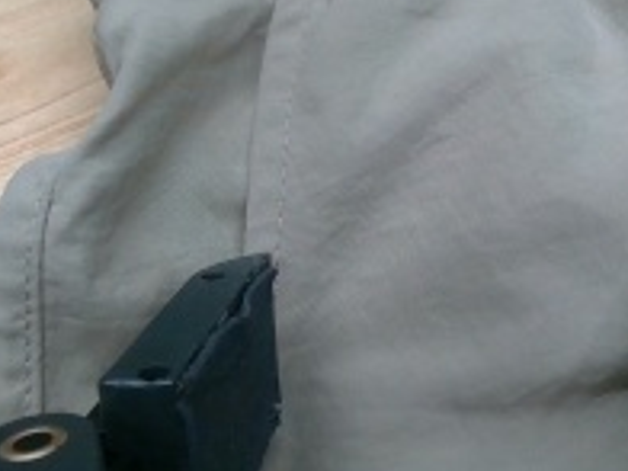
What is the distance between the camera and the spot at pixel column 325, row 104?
12.6 cm

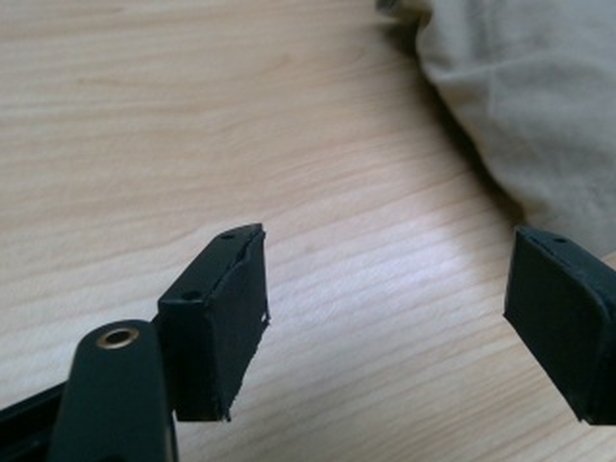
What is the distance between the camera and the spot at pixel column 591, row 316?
6.7 cm

